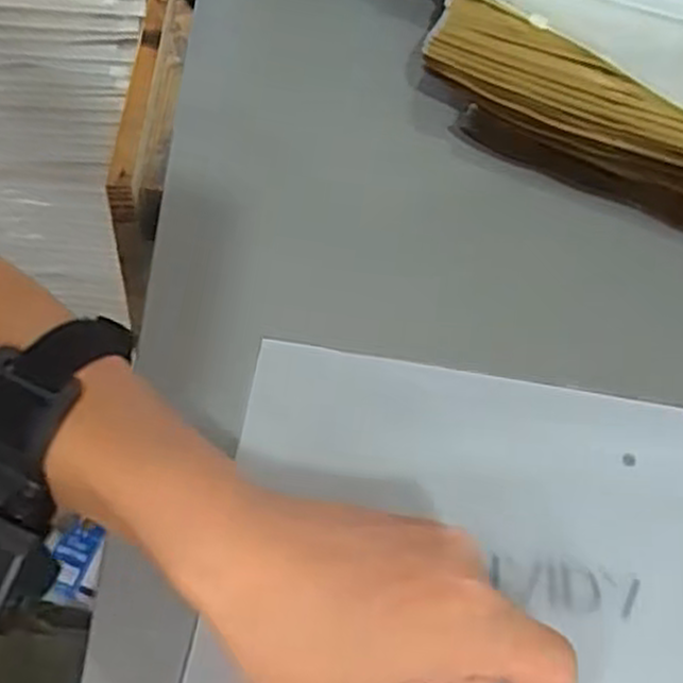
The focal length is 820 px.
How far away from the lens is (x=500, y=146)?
487mm

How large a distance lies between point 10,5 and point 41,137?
0.382 feet

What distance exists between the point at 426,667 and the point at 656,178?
311 mm

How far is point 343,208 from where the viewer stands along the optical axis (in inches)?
19.64

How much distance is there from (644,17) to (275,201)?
0.266 metres

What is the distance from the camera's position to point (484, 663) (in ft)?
0.942

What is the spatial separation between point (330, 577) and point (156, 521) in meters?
0.060

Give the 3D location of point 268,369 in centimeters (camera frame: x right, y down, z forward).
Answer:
(-3.4, 1.1, 38.8)

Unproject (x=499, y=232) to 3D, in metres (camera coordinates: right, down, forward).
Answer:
(0.095, -0.068, 0.492)

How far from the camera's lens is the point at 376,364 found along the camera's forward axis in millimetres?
398

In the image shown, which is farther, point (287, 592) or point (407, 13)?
point (407, 13)

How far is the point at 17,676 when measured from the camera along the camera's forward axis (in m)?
0.445

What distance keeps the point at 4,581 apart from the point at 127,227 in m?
0.237

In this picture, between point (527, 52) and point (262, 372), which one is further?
point (527, 52)

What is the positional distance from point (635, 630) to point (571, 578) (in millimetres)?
29

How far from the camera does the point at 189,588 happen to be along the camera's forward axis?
283mm

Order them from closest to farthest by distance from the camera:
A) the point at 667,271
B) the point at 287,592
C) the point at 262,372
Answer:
the point at 287,592
the point at 262,372
the point at 667,271

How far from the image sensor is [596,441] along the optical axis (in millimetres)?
396

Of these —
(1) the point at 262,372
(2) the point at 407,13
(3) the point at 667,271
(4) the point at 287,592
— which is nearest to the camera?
(4) the point at 287,592

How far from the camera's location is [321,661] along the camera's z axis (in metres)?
0.281

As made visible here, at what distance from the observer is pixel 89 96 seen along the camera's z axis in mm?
572

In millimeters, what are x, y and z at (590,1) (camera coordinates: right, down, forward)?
(163, -223, 512)

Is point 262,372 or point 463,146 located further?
point 463,146
